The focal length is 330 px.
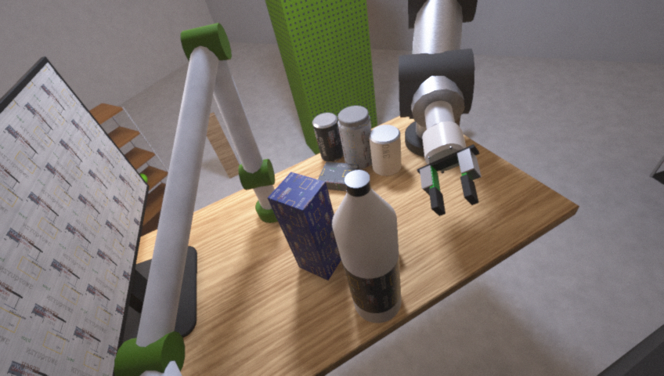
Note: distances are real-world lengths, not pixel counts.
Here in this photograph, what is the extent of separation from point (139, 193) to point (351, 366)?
3.294ft

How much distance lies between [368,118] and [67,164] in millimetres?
596

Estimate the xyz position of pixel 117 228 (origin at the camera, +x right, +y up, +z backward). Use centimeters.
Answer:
(-41.1, -7.7, -62.4)

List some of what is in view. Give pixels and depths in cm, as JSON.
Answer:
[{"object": "monitor", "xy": [70, 236], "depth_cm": 49.5}, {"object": "can", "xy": [328, 137], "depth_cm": 84.0}, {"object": "box", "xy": [307, 222], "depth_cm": 51.9}, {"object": "bottle", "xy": [369, 249], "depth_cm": 41.4}]

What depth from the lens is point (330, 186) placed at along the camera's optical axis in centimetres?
81.9

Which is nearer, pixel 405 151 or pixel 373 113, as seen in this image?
pixel 405 151

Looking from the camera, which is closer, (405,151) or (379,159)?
(379,159)

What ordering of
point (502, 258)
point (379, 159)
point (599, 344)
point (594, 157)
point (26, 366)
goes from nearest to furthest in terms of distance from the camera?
point (26, 366), point (502, 258), point (379, 159), point (599, 344), point (594, 157)

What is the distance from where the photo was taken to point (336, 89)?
189.8 cm

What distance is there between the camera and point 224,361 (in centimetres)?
57.2

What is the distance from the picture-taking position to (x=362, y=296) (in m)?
0.513

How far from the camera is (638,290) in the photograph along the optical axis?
1.285m

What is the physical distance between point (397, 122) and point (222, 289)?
663 millimetres

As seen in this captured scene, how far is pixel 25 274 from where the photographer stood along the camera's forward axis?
401 millimetres

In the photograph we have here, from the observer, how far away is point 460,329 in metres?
1.298

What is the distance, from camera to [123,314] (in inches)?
21.85

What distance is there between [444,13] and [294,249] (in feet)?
1.641

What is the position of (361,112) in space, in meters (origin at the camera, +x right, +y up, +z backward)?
(0.070, 0.181, -0.780)
